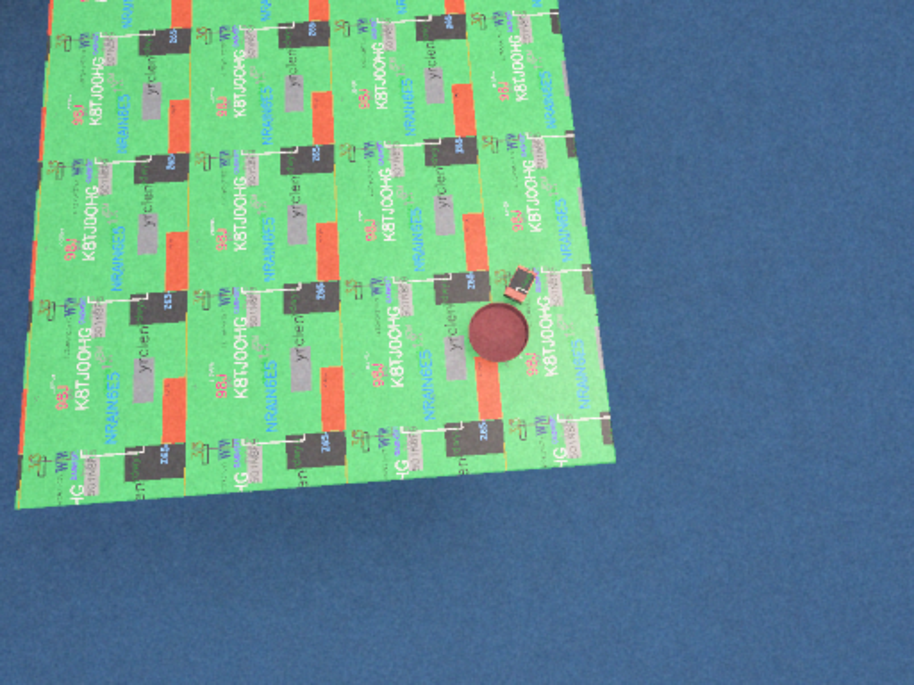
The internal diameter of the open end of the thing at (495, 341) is 9.1 cm.
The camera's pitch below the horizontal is 77 degrees.
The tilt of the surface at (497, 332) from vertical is 90 degrees.
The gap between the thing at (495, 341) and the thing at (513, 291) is 1.3 cm.
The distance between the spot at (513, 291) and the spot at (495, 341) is 8.3 cm.
